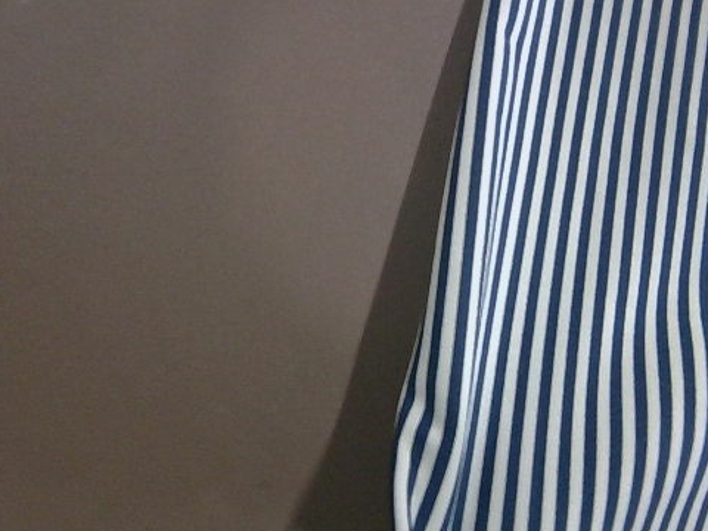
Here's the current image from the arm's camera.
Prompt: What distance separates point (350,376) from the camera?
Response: 201 millimeters

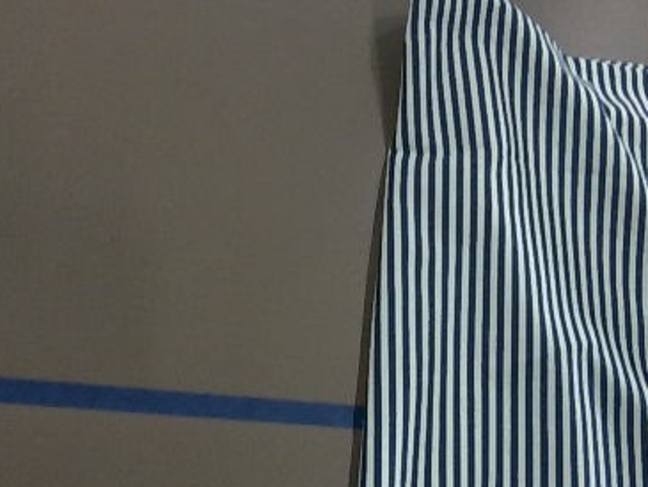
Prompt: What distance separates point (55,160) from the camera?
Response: 351 millimeters

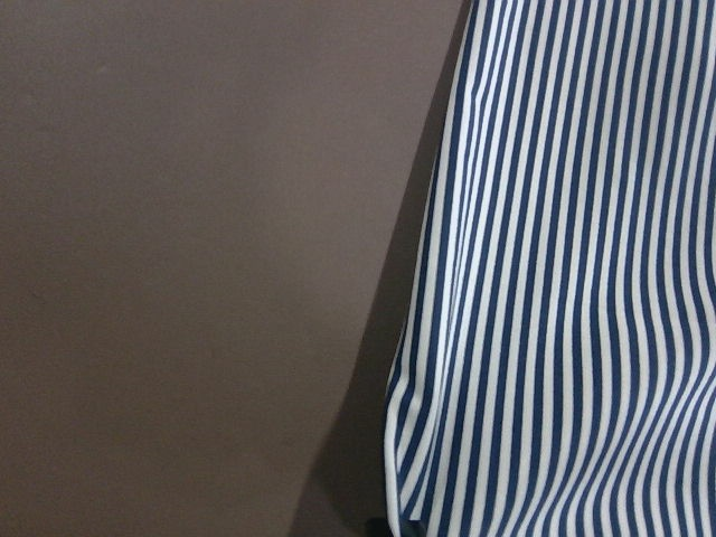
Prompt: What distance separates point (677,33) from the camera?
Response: 217 millimeters

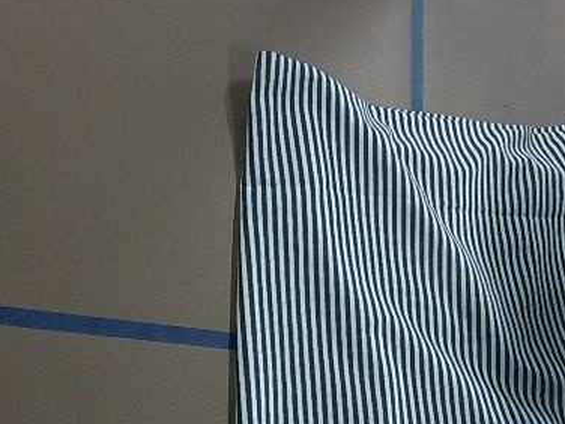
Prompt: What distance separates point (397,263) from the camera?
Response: 459 millimeters

